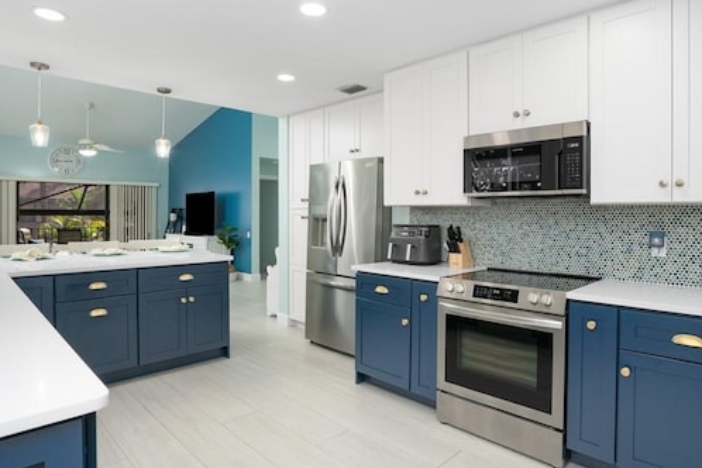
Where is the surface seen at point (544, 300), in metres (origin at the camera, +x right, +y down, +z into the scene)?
(0.99, 0.34, 2.28)

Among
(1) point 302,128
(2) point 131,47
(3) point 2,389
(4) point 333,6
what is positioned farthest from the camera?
(1) point 302,128

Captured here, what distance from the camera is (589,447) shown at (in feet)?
7.21

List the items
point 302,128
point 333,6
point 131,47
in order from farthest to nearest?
point 302,128 > point 131,47 > point 333,6

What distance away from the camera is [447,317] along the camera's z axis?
2.73 meters

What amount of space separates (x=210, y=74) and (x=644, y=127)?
305 centimetres

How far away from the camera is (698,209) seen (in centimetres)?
233

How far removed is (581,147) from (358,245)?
2.07 m

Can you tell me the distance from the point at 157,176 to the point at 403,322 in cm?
974

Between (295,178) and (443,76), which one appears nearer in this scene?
(443,76)

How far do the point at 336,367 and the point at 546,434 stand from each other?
191 centimetres

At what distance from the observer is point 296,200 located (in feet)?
16.3

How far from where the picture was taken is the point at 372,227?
3895mm

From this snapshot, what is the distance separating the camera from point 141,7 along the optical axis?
2448 mm

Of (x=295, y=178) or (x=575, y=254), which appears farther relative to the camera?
(x=295, y=178)

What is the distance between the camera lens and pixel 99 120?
9.04 metres

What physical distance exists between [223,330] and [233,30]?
2480 millimetres

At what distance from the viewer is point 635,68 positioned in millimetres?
2222

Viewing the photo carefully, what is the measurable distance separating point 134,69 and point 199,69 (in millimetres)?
489

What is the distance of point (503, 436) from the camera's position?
2483 millimetres

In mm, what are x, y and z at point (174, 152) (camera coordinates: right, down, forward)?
(-4264, -1970, 10995)

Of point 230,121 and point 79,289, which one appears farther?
point 230,121

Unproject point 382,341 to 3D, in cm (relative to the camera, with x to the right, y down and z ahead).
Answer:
(23, 76, 320)
